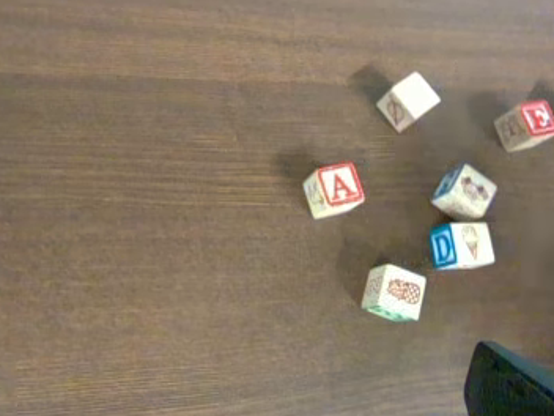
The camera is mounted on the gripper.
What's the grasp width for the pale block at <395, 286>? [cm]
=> 3.8 cm.
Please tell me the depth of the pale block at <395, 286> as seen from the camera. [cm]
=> 35.3 cm.
